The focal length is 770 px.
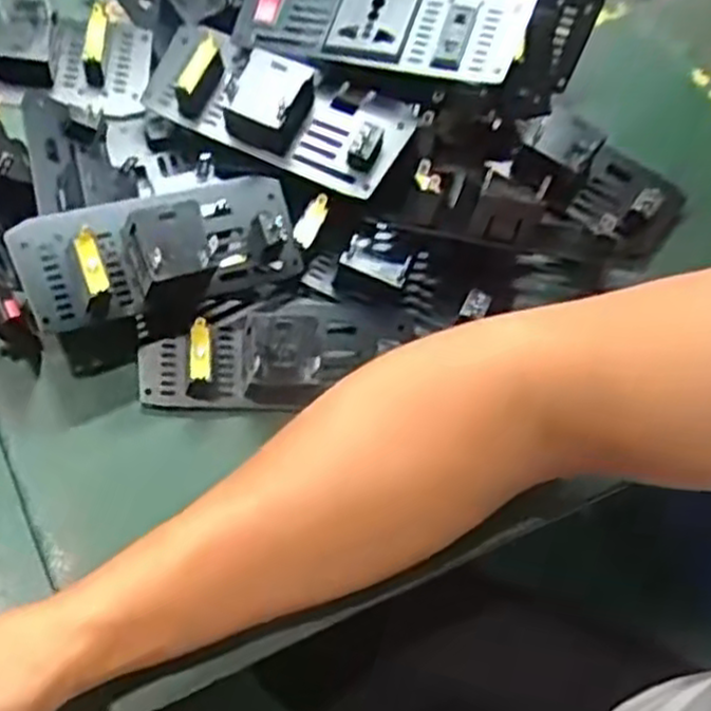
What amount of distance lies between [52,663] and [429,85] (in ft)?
1.096

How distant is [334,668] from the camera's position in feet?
1.705

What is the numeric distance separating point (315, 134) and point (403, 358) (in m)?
0.146

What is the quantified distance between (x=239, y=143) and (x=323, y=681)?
353 mm

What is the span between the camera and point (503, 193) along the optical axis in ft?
1.403

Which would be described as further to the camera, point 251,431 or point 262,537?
point 251,431

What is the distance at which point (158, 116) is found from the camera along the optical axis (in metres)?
0.438

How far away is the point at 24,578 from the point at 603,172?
1.293 ft

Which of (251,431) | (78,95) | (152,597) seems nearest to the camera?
(152,597)

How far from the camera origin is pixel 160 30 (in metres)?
0.475

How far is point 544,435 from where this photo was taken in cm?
33.6

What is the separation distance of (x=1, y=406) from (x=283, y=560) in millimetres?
170

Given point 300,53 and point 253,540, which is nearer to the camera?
point 253,540

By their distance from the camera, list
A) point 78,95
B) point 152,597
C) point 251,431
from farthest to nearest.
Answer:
point 78,95 → point 251,431 → point 152,597

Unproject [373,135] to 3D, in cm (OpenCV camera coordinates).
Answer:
(0.2, -10.3, 41.6)

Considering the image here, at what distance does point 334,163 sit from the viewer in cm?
42.9

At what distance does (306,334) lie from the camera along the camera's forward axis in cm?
39.4

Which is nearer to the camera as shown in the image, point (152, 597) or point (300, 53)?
point (152, 597)

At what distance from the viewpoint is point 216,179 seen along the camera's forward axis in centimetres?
42.3

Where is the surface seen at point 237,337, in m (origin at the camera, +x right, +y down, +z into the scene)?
(-0.065, -0.007, 0.402)

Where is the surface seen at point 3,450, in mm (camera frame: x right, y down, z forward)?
(-177, 47, 357)

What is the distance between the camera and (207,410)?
38.8cm

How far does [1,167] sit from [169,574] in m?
0.217
